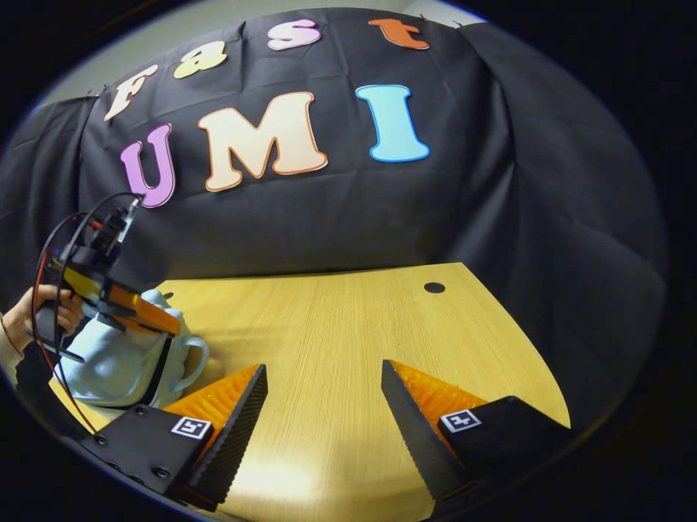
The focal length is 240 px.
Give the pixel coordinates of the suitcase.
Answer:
(112,363)

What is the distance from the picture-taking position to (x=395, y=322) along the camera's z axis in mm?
472

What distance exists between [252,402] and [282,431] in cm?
23.6

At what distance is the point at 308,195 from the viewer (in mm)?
616

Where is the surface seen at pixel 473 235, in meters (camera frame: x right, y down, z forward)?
(0.409, -0.097, 0.678)

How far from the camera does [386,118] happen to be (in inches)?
20.96

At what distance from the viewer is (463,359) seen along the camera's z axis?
34.5 centimetres

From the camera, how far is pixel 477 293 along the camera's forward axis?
534 millimetres

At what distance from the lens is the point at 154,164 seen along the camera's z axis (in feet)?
1.694

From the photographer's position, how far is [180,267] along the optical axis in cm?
70.0

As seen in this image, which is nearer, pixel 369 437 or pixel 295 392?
pixel 369 437

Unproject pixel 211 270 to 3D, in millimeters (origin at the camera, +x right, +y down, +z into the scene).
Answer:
(-471, 35, 709)

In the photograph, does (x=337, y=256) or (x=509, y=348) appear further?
(x=337, y=256)

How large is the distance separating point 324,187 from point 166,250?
2.064 ft

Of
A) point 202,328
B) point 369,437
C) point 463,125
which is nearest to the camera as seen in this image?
point 369,437

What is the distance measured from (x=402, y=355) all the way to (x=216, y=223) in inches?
25.76

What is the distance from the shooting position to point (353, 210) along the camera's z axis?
0.638m

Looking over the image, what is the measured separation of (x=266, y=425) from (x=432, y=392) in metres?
0.292
